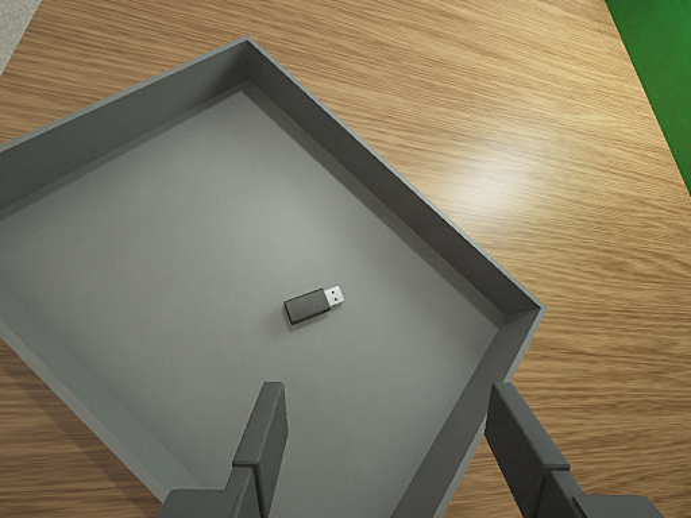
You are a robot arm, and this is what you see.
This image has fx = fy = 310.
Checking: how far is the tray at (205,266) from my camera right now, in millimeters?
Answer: 212 mm.
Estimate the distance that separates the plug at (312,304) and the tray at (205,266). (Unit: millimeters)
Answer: 77 mm.
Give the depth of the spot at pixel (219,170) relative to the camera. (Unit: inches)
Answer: 9.4 in.
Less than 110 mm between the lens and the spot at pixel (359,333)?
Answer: No.
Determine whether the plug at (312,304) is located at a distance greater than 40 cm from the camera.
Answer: No.
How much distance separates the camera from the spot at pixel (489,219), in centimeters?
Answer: 29.8 cm.
